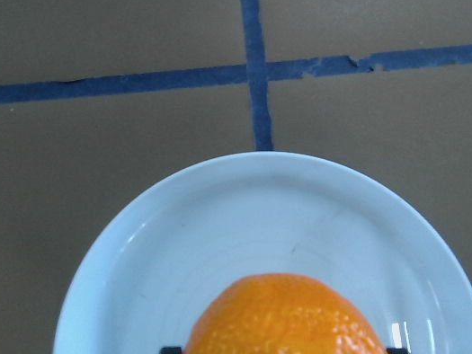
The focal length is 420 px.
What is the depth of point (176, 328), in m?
0.20
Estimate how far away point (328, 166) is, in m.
0.19
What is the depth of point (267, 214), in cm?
19.7
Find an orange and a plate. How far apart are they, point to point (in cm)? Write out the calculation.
Orange: pixel (275, 313), depth ≈ 13.2 cm
Plate: pixel (235, 216), depth ≈ 19.7 cm
Difference across the image ≈ 2.3 cm
Depth difference = 19.7 - 13.2 = 6.5 cm
Total distance = √(difference across the image² + depth difference²) = √(2.3² + 6.5²) = 6.9 cm
